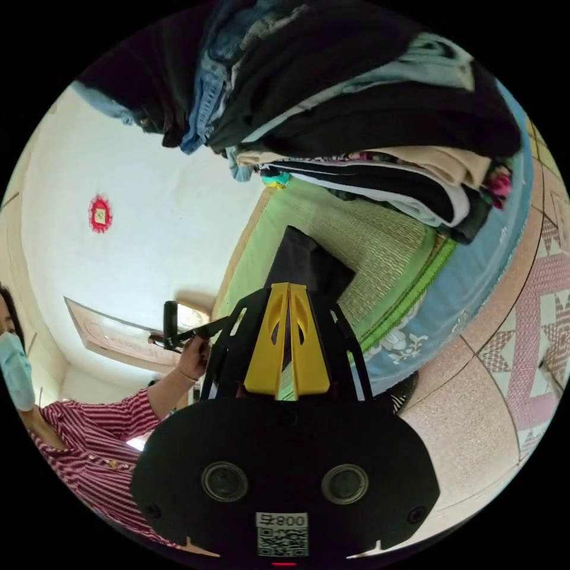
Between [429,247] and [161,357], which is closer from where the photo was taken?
[429,247]

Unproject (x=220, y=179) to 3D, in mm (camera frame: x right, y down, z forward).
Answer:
(-402, -644, 824)

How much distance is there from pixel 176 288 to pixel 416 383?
1684 millimetres

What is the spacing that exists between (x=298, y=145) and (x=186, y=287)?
1.36 m

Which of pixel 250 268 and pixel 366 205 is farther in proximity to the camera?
pixel 250 268

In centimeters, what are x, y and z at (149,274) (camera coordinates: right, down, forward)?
(-108.7, -10.9, 104.3)

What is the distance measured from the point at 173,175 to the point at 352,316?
1134mm

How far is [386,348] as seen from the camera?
211 millimetres

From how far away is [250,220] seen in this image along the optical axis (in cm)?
101.4

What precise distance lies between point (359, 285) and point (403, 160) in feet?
0.60

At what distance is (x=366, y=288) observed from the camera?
23.6 cm

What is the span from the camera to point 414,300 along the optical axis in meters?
0.17

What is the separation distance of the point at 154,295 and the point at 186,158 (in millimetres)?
1093

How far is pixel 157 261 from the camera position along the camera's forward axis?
39.67 inches

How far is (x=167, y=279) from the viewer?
112.1cm

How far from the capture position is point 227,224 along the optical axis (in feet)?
3.34

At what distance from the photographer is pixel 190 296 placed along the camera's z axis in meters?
1.28

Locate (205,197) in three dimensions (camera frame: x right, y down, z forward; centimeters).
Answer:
(-50.6, -55.5, 86.4)

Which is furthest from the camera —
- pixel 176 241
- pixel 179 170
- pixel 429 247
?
pixel 176 241

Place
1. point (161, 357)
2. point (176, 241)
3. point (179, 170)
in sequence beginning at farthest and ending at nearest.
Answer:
point (161, 357) → point (176, 241) → point (179, 170)

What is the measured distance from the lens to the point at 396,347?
0.21 metres

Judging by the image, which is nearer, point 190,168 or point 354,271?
point 354,271

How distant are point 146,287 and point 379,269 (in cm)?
157.8
